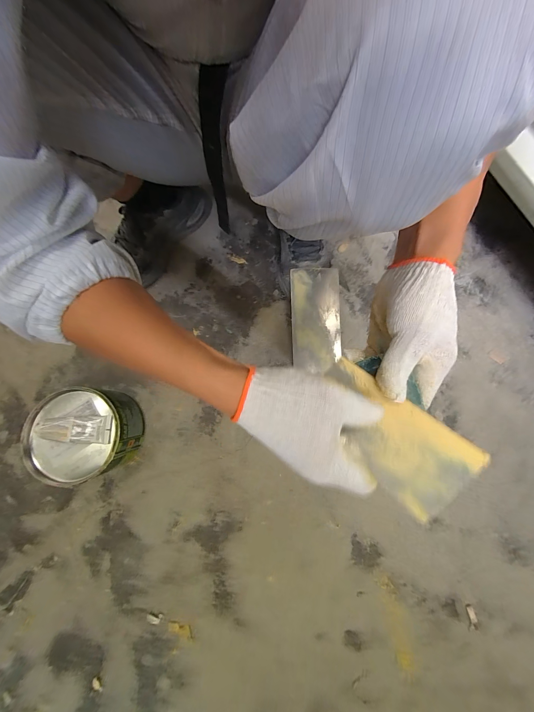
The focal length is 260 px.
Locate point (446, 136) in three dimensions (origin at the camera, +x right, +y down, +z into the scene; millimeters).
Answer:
(96, -117, 138)

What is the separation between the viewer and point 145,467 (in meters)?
0.494

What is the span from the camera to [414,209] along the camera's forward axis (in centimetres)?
17.2

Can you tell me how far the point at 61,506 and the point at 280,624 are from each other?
446 millimetres

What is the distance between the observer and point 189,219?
1.798ft

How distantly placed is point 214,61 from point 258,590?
76.5 centimetres

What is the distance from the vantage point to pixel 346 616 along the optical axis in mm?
456

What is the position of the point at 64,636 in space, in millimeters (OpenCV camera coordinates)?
(-344, 478, 441)

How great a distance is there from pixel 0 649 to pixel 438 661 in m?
0.750

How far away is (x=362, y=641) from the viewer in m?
0.449

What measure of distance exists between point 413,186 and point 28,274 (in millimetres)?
274

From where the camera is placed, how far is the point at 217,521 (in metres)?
0.484

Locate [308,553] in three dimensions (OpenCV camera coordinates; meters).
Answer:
(0.075, 0.355, 0.465)

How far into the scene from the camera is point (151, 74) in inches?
11.51

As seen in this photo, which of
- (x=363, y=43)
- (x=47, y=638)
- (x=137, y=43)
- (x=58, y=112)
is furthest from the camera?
(x=47, y=638)

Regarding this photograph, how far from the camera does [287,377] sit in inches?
7.94

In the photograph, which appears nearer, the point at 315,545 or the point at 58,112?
the point at 58,112

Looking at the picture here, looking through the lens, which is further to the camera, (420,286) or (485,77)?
(420,286)

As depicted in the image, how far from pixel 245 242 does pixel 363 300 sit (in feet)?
0.952

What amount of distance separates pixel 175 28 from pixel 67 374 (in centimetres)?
55.0

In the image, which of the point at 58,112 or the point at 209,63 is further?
the point at 209,63

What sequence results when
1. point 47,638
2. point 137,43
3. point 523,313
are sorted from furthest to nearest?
point 523,313 > point 47,638 > point 137,43

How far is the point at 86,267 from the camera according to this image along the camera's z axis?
204 mm
